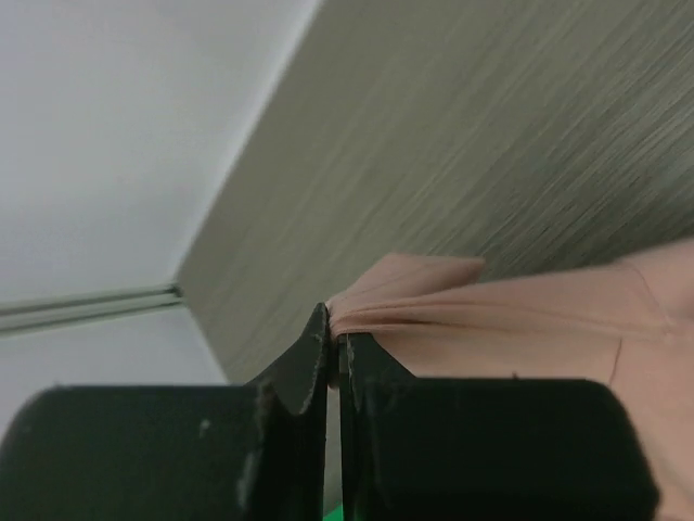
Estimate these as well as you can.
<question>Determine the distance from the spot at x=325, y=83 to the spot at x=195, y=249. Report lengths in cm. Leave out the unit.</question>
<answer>28.1</answer>
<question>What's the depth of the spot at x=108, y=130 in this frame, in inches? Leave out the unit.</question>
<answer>15.6</answer>
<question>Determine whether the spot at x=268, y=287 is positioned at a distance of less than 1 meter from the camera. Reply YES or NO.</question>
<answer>YES</answer>
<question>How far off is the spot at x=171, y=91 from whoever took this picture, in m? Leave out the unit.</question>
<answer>0.403</answer>
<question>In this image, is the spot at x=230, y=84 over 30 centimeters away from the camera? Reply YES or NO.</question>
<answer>YES</answer>
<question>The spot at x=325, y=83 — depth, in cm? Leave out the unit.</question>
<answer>38.7</answer>
